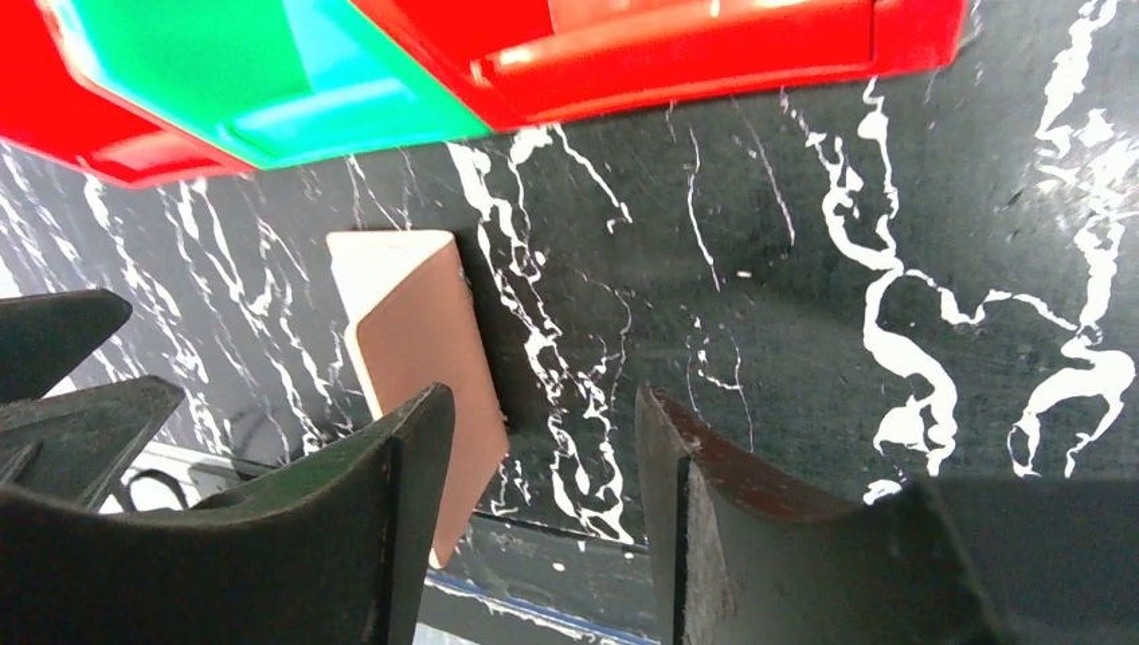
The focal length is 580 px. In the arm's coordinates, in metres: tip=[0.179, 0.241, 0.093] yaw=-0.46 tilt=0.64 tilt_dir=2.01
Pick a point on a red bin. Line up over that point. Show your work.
Red bin: at (539, 61)
Where the gripper would land: (658, 286)
Gap right in the picture ~ -0.019 m
Gap up in the picture ~ 0.077 m
Picture right, in the arm's axes = (cos(yaw), sin(yaw)) = (cos(-0.46), sin(-0.46)) = (0.896, -0.444)
Picture up, in the arm's axes = (-sin(yaw), cos(yaw)) = (0.444, 0.896)
Move = gap right * picture right + gap up * picture up = -0.019 * (0.896, -0.444) + 0.077 * (0.444, 0.896) = (0.017, 0.077) m
New position = tip + move = (0.179, 0.241) + (0.017, 0.077) = (0.196, 0.318) m
Distance to move = sqrt(0.017**2 + 0.077**2) = 0.079 m
Lined up before moving (within 0.02 m)? 0.079 >= 0.02, so no
